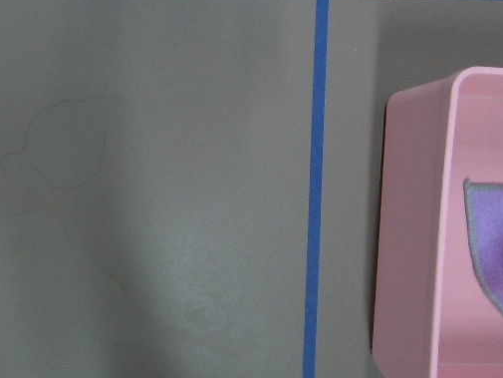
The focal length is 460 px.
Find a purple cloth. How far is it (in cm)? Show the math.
Position in the image: (486, 198)
Edge pixels: (486, 184), (486, 294)
Apparent size = 294 - 184 = 110 px
True size ≈ 9.0 cm
Depth = focal length · true size / apparent size = 460 · 9.0 / 110 = 37.6 cm
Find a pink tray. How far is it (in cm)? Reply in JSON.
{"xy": [438, 156], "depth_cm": 27.9}
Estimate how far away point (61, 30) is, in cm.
35.6
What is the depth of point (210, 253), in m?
0.37
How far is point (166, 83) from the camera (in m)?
0.36
